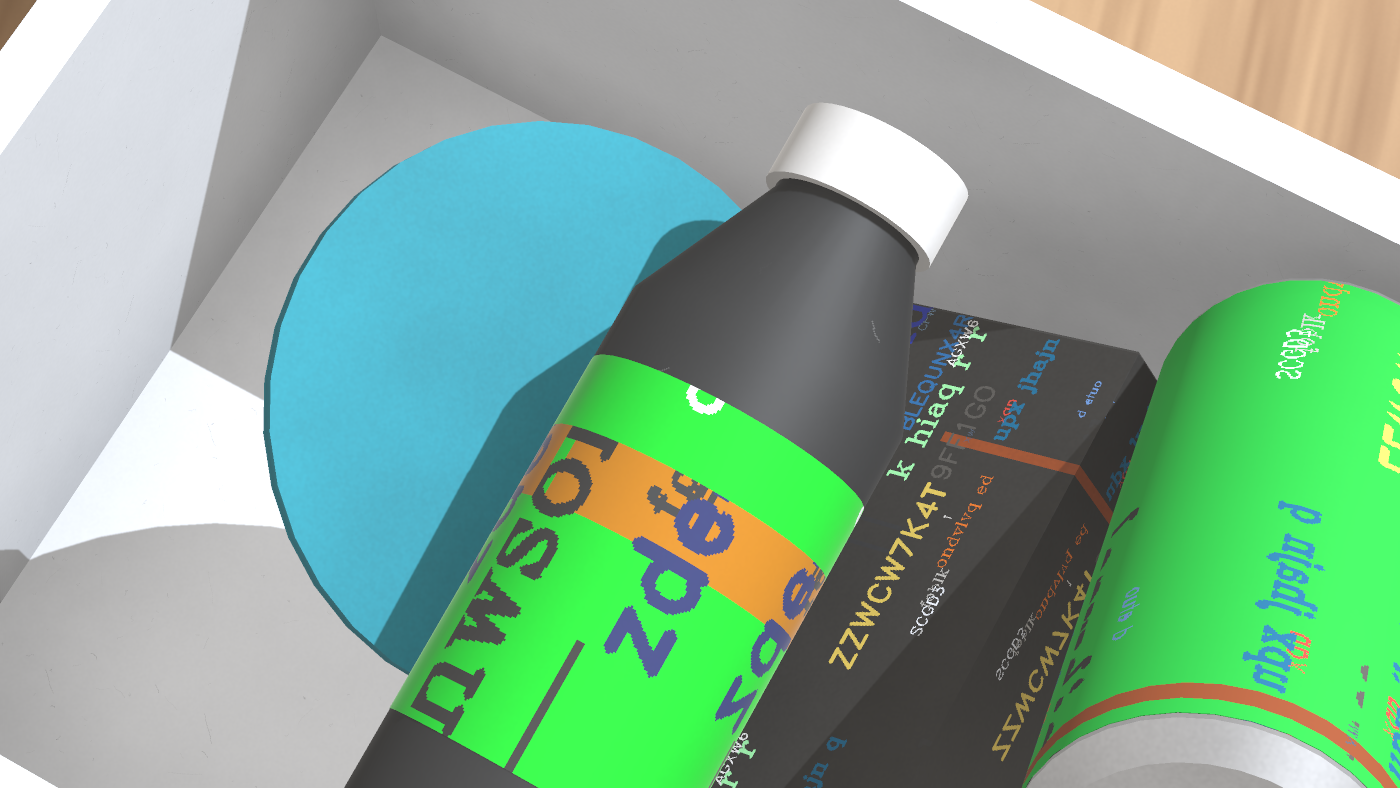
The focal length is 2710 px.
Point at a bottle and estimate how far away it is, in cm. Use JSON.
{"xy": [688, 489], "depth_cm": 40.2}
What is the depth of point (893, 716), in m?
0.44
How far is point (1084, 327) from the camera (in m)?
0.53
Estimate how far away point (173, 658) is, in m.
0.53
